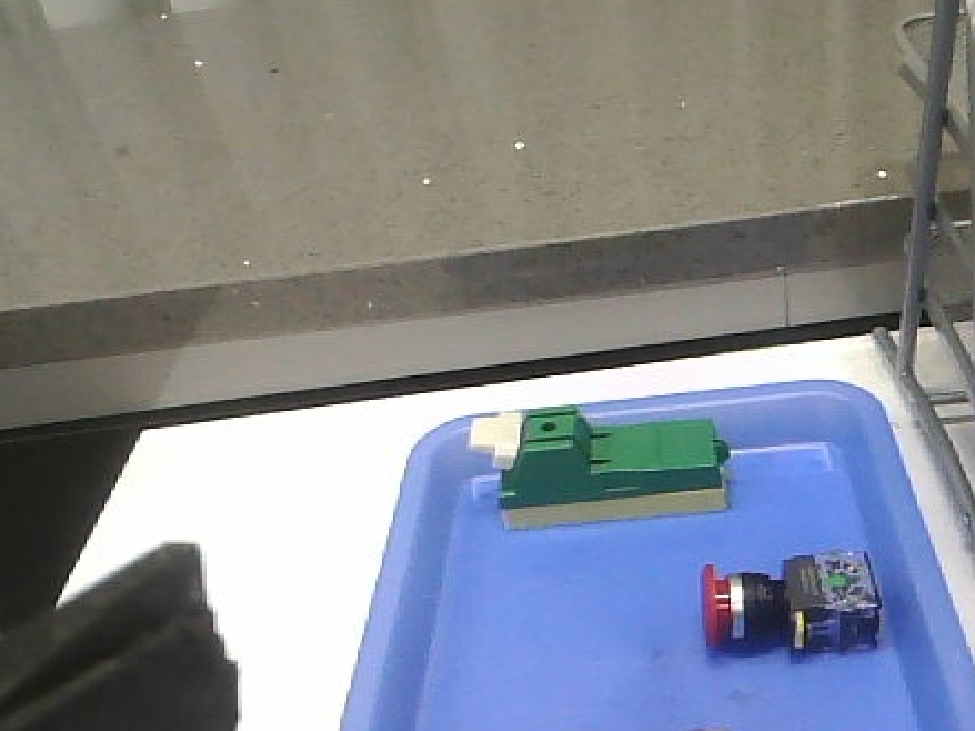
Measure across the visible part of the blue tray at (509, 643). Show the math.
Actual span ≈ 25.5 cm
Edge pixels: (356, 674), (973, 674)
Apparent span = 973 - 356 = 617 px
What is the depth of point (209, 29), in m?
1.078
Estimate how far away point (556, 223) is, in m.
0.655
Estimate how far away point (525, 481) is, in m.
0.556
